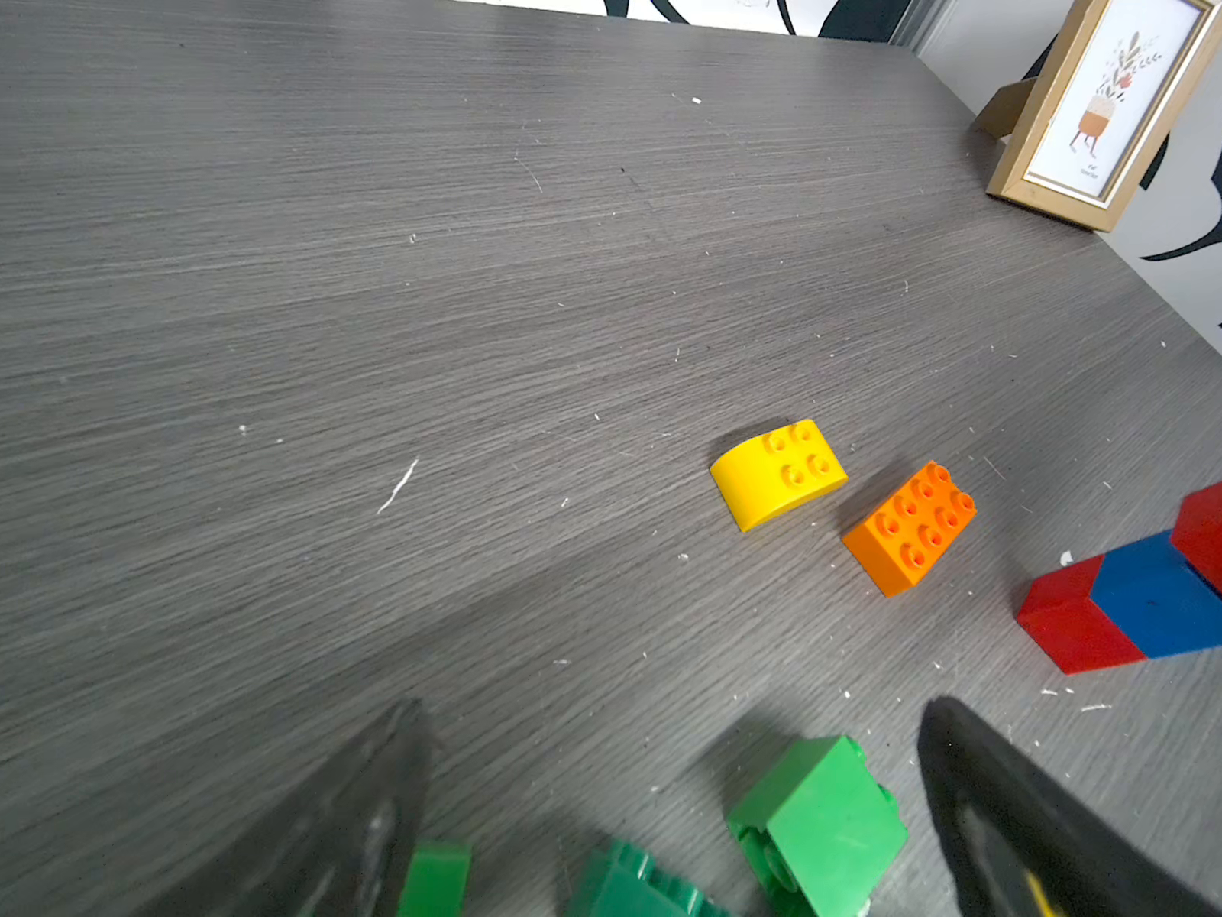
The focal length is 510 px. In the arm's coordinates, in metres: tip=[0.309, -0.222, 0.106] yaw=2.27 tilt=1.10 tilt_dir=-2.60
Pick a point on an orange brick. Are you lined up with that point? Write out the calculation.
Orange brick: at (905, 536)
Spot straight below the gripper: (580, 770)
Offset right in the image ≈ 0.134 m
Offset up in the image ≈ 0.086 m
Image right, in the arm's axes = (cos(yaw), sin(yaw)) = (cos(2.27), sin(2.27)) = (-0.644, 0.765)
Image up, in the arm's axes = (-sin(yaw), cos(yaw)) = (-0.765, -0.644)
Move = offset right × image right + offset up × image up = 0.134 × (-0.644, 0.765) + 0.086 × (-0.765, -0.644) = (-0.152, 0.047) m
Target = tip + move = (0.309, -0.222) + (-0.152, 0.047) = (0.157, -0.175) m
Length of the move = √((-0.152)² + 0.047²) = 0.159 m
Lined up (within 0.02 m)? 0.159 ≥ 0.02, so no
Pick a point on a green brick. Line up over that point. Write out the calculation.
Green brick: at (818, 829)
Spot straight below the gripper: (580, 770)
Offset right in the image ≈ 0.066 m
Offset up in the image ≈ -0.015 m
Image right, in the arm's axes = (cos(yaw), sin(yaw)) = (cos(2.27), sin(2.27)) = (-0.644, 0.765)
Image up, in the arm's axes = (-sin(yaw), cos(yaw)) = (-0.765, -0.644)
Move = offset right × image right + offset up × image up = 0.066 × (-0.644, 0.765) + (-0.015) × (-0.765, -0.644) = (-0.031, 0.060) m
Target = tip + move = (0.309, -0.222) + (-0.031, 0.060) = (0.278, -0.162) m
Length of the move = √((-0.031)² + 0.060²) = 0.068 m
Lined up already (within 0.02 m)? 0.068 ≥ 0.02, so no
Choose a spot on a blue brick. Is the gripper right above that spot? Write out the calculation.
Blue brick: at (1154, 597)
Spot straight below the gripper: (580, 770)
Offset right in the image ≈ 0.212 m
Offset up in the image ≈ 0.055 m
Image right, in the arm's axes = (cos(yaw), sin(yaw)) = (cos(2.27), sin(2.27)) = (-0.644, 0.765)
Image up, in the arm's axes = (-sin(yaw), cos(yaw)) = (-0.765, -0.644)
Move = offset right × image right + offset up × image up = 0.212 × (-0.644, 0.765) + 0.055 × (-0.765, -0.644) = (-0.179, 0.127) m
Target = tip + move = (0.309, -0.222) + (-0.179, 0.127) = (0.130, -0.095) m
Length of the move = √((-0.179)² + 0.127²) = 0.219 m
Lined up (within 0.02 m)? 0.219 ≥ 0.02, so no
